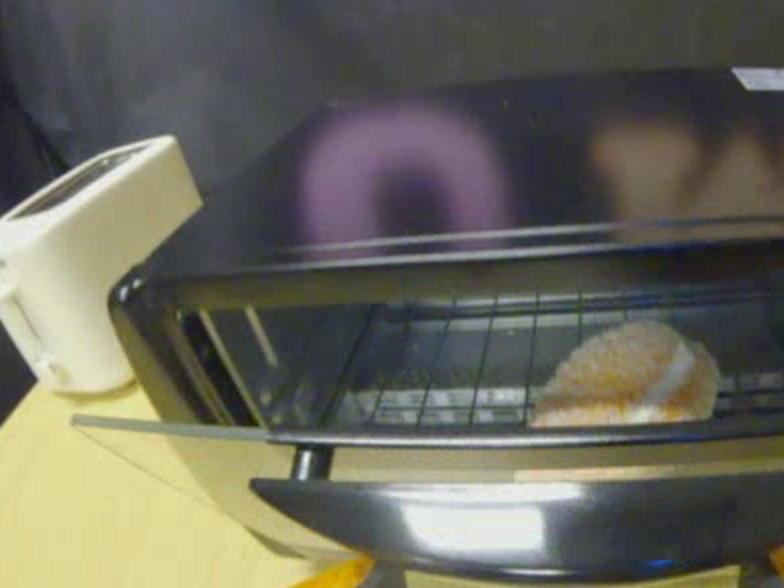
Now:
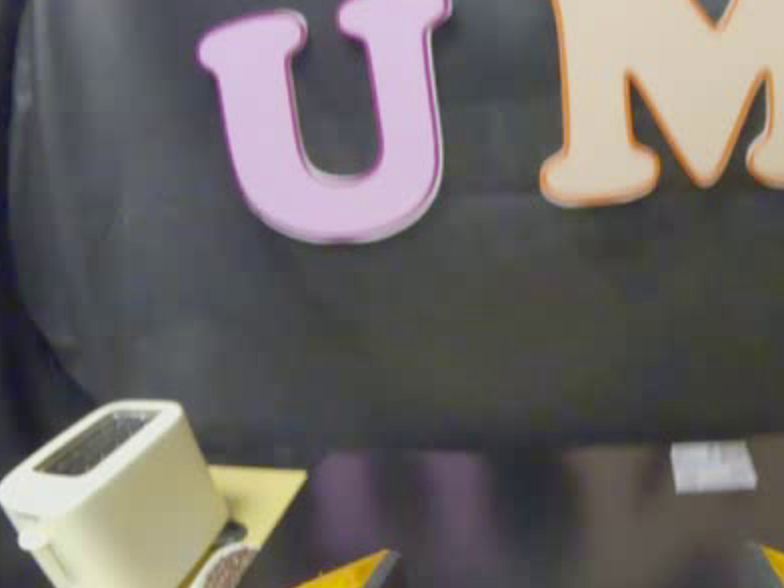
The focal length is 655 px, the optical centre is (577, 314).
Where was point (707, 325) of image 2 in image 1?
[746, 37]
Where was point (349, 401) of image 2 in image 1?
hidden
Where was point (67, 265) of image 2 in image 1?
[60, 52]
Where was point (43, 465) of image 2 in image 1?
[18, 214]
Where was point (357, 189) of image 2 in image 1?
out of view
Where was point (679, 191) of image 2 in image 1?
out of view
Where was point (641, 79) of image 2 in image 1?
out of view
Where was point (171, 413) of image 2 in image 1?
[161, 143]
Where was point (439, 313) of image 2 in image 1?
[455, 29]
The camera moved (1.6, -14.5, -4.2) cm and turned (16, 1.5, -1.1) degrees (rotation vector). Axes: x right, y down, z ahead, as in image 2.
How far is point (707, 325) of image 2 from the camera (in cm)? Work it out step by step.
Match in image 1: (746, 37)
Lens distortion: too large to triangulate
Estimated depth ≈ 66.3 cm
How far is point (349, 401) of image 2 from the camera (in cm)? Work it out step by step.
Match in image 1: hidden, so can't triangulate
Estimated depth ≈ 71.4 cm
